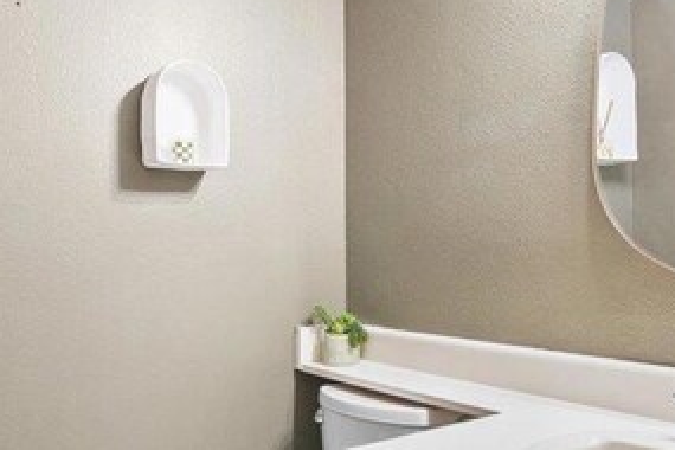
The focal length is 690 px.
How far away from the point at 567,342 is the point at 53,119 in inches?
52.4

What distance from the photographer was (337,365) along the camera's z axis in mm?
1970

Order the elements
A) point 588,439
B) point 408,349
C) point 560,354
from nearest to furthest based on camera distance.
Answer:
point 588,439 < point 560,354 < point 408,349

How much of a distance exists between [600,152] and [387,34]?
2.86ft

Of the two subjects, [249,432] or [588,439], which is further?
[249,432]

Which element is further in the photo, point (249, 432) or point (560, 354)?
point (249, 432)

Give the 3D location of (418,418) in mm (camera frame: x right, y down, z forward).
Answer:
(190, 444, 1539)

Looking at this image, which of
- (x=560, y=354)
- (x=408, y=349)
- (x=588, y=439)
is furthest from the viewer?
(x=408, y=349)

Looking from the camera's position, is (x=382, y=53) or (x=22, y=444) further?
(x=382, y=53)

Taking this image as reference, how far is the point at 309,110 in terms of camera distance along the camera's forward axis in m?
2.16

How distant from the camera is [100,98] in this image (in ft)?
6.00

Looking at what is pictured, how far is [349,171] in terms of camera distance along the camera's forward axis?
86.5 inches

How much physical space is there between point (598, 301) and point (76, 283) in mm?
1250

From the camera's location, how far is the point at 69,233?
1.78 meters

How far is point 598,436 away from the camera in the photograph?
110 centimetres

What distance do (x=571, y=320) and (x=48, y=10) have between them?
4.74ft

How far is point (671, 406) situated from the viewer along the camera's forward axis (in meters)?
1.19

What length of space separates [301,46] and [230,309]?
83 centimetres

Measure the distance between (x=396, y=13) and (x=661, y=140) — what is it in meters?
0.97

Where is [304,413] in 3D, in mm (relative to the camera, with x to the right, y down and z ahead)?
(-92, 578, 2093)

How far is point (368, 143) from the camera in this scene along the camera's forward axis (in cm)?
211

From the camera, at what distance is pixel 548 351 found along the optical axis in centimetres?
148

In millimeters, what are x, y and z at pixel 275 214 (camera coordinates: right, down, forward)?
(-171, -28, 2072)
